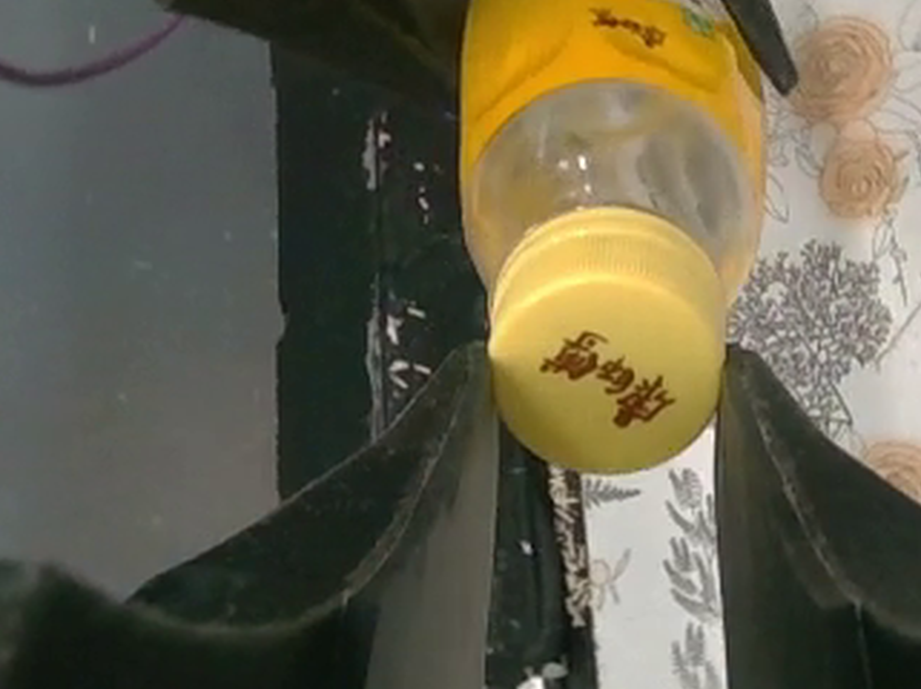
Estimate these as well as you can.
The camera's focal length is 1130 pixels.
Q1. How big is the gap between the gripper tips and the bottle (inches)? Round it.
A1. 2 in

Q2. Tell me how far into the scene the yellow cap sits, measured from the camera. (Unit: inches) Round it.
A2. 5 in

